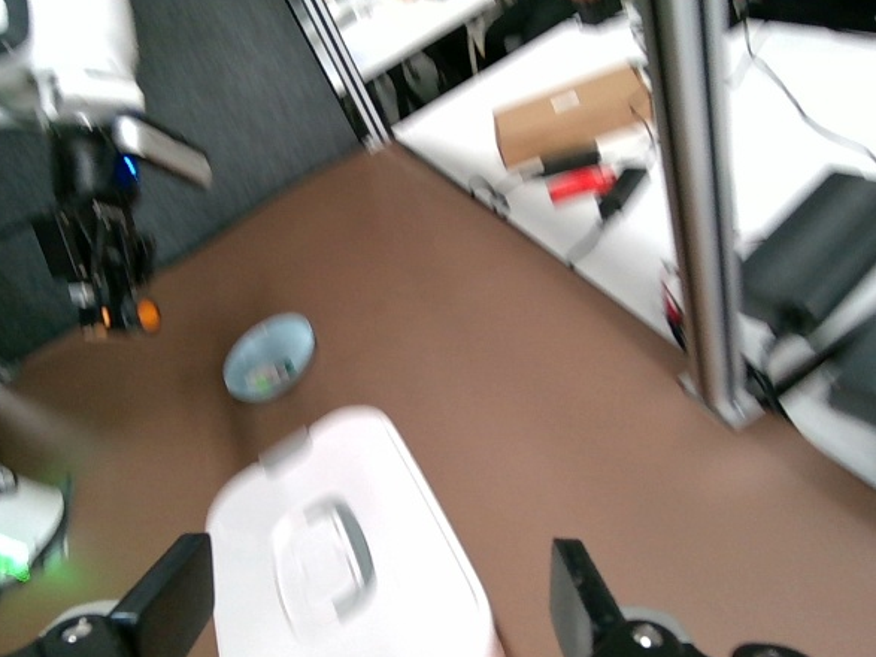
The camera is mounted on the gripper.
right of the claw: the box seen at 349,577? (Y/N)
N
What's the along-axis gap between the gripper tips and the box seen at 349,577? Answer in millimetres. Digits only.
332
